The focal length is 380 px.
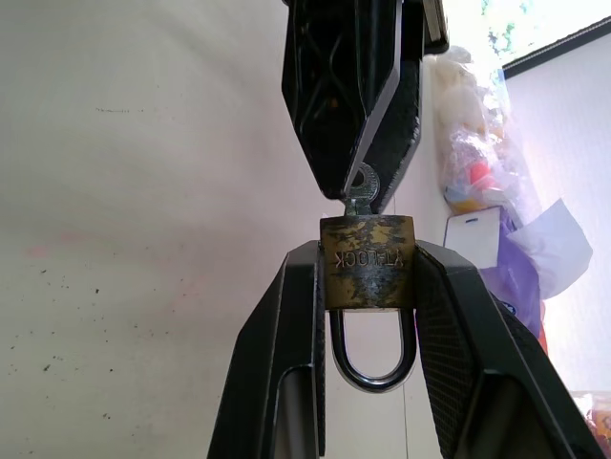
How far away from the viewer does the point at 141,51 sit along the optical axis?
0.17 metres

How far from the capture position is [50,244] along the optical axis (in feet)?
0.40

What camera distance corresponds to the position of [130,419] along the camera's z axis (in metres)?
0.13

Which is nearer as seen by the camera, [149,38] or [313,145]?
[313,145]

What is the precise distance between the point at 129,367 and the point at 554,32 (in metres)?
1.03

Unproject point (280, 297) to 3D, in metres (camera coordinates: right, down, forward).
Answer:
(-0.004, 0.014, 0.074)

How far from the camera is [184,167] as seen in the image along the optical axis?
0.17m

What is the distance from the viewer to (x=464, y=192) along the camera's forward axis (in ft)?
1.31

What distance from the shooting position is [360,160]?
0.10m

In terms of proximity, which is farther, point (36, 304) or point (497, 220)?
point (497, 220)

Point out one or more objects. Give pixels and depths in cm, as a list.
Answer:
- key [362, 188]: 10.5 cm
- brass padlock [368, 260]: 9.3 cm

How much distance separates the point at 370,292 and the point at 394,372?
0.02 meters

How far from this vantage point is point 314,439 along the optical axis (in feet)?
0.21

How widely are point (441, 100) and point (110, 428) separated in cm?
46.7

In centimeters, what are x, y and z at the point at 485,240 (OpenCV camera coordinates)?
(17.6, 1.1, 36.0)

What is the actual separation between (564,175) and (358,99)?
784 millimetres

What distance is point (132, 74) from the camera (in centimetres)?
16.1

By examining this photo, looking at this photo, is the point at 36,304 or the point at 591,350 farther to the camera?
the point at 591,350
